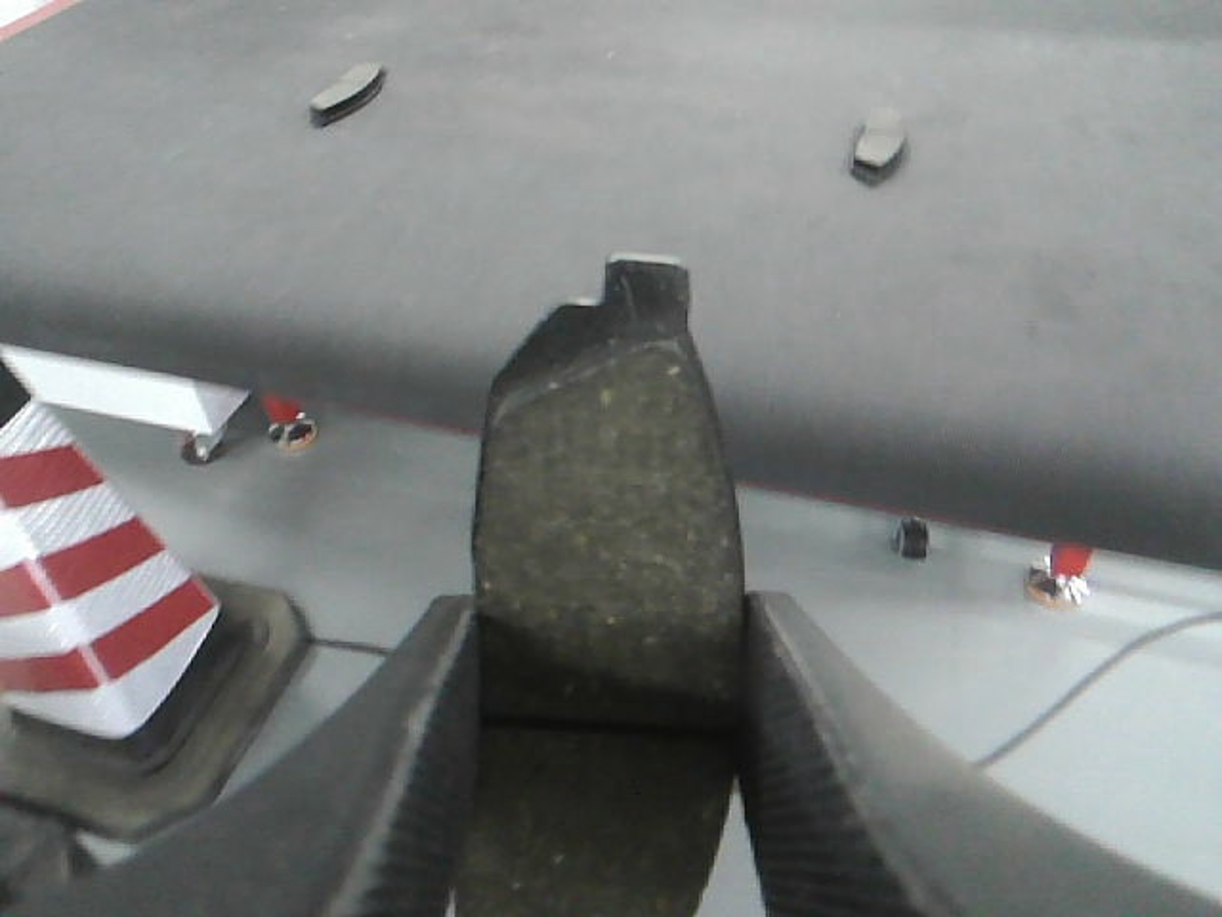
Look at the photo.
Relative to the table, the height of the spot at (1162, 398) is 0.00 meters.
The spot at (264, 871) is 0.30 meters above the table.
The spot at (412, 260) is 0.00 meters above the table.
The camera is 0.37 meters above the table.
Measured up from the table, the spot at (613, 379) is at 0.29 meters.
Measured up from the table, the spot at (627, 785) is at 0.25 meters.
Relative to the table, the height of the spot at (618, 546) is 0.28 meters.
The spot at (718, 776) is 0.25 meters above the table.
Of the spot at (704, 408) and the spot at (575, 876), the spot at (575, 876) is lower.
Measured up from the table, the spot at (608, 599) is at 0.27 meters.
